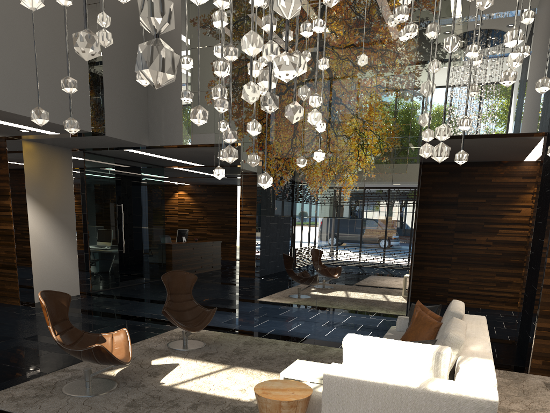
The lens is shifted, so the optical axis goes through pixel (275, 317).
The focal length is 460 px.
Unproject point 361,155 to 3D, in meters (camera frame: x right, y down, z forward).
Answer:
(1.10, -2.06, 5.90)

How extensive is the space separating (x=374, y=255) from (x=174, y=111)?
415 cm

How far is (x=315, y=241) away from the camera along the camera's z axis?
287 inches

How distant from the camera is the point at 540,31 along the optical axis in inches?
225

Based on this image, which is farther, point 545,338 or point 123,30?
point 123,30

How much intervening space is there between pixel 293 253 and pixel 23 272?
4761 millimetres

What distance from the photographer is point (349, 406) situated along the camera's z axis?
2.94m

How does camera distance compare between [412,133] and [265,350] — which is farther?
[412,133]

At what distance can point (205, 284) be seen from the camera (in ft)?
37.0

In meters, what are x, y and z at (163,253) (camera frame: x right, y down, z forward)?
(-2.85, -1.64, 11.78)

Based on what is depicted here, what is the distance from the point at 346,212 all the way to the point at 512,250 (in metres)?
3.90

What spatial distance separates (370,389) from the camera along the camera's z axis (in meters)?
2.87

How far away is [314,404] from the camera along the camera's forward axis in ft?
10.9

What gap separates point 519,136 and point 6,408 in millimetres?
6807

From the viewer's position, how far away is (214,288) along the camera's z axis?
35.2ft

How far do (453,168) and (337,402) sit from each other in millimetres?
7578

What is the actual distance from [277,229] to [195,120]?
6666mm

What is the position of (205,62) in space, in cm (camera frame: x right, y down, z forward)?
(-96, -357, 646)

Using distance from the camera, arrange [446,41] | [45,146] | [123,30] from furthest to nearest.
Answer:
[45,146], [123,30], [446,41]

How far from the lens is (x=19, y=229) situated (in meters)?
7.95

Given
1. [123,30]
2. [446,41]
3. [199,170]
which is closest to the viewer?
[446,41]

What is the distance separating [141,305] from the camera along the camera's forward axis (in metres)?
8.51

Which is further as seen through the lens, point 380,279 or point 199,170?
point 199,170
